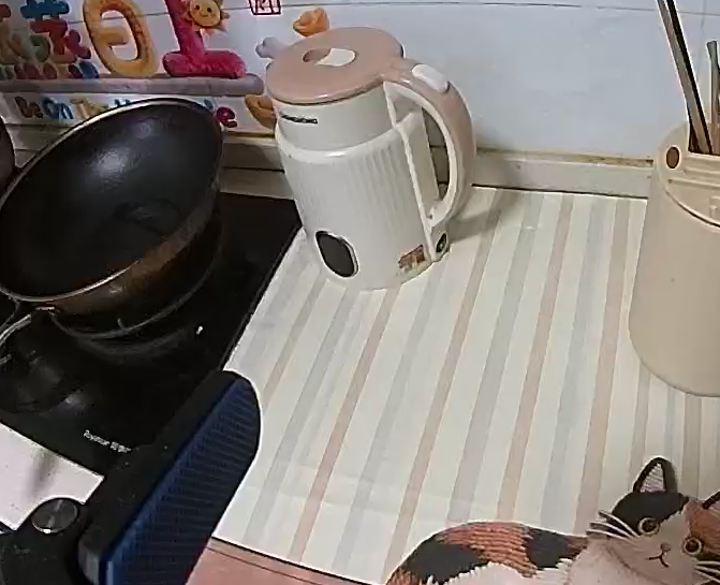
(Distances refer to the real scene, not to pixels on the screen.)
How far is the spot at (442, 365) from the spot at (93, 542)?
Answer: About 54.0cm
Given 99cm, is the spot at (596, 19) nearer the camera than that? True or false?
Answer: True
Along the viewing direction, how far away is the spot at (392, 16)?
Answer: About 63.4cm
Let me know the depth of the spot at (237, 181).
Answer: About 86.1cm
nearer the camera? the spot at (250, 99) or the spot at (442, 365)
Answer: The spot at (442, 365)
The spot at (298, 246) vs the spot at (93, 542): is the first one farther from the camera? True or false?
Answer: True
